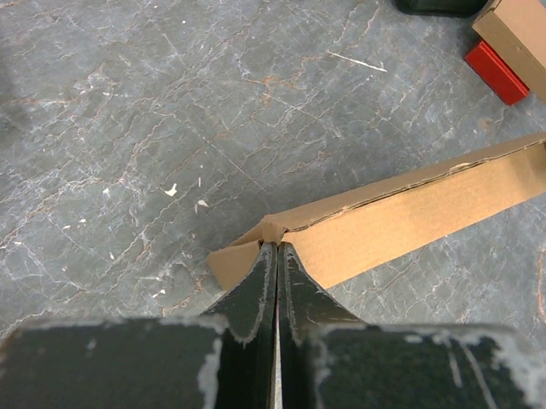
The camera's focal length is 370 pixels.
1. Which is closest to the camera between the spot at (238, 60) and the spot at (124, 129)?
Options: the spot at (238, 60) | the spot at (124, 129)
the spot at (124, 129)
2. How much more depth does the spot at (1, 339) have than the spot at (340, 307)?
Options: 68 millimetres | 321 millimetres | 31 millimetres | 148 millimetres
148 millimetres
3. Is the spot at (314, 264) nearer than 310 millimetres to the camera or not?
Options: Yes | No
Yes
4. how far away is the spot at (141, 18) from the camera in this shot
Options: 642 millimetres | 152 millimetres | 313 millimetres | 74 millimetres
313 millimetres
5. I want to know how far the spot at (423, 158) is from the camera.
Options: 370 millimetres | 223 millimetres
370 millimetres
